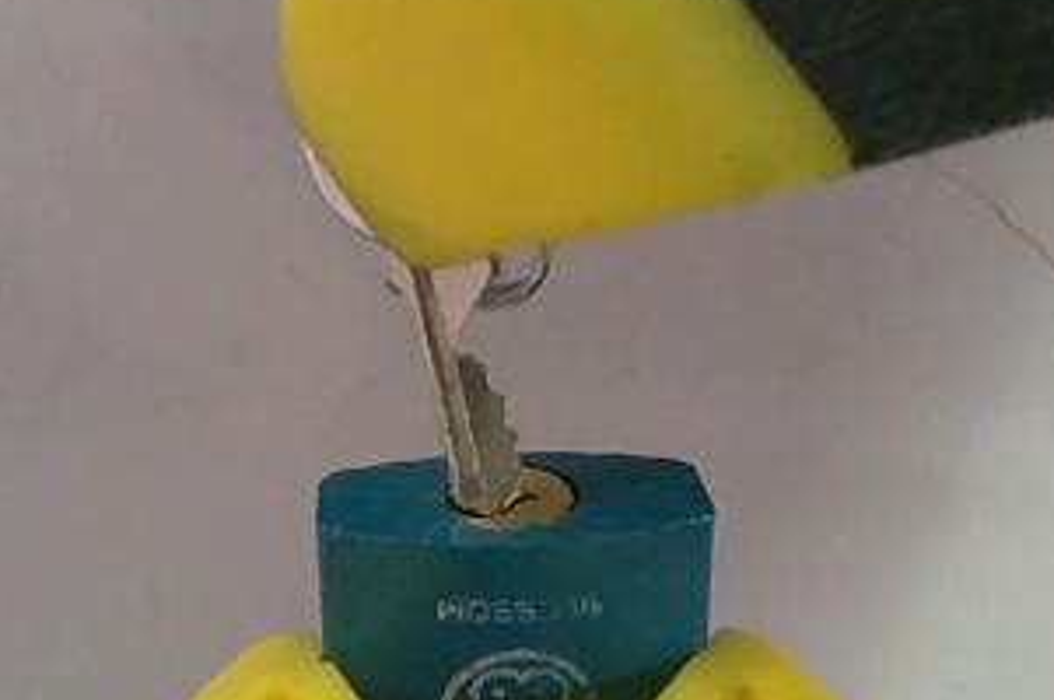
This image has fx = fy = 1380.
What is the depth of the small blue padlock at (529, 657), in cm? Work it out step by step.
Physical span ≈ 2.3 cm
Edge pixels: (337, 666), (697, 650)
Apparent span = √((697 − 337)² + (666 − 650)²) = 360 px
Depth = focal length × physical span ÷ apparent span = 1380 × 2.3 ÷ 360 = 8.8 cm
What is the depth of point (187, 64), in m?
0.42
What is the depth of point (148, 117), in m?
0.41
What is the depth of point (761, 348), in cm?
28.3
